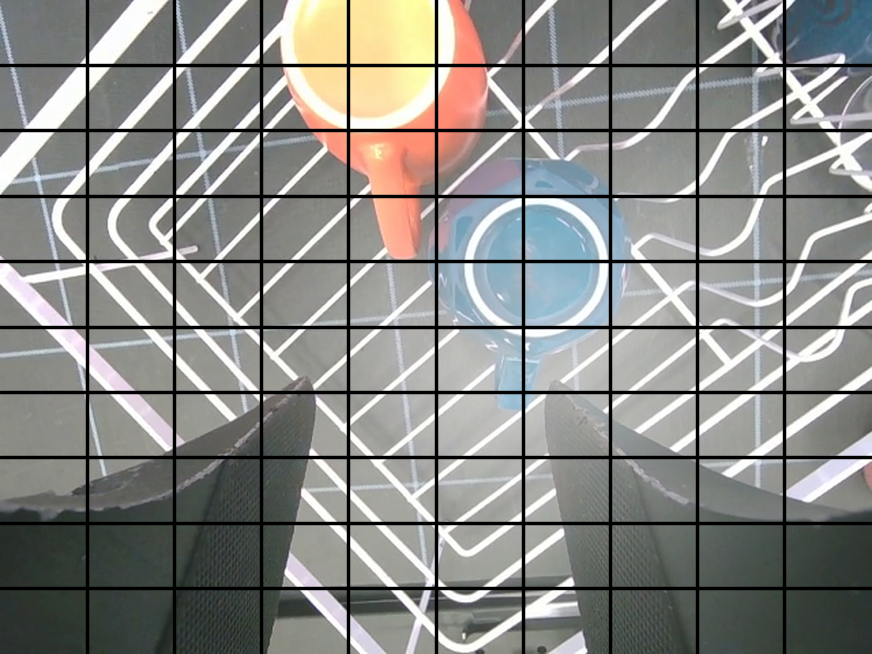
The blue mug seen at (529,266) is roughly 6.6 centimetres across.
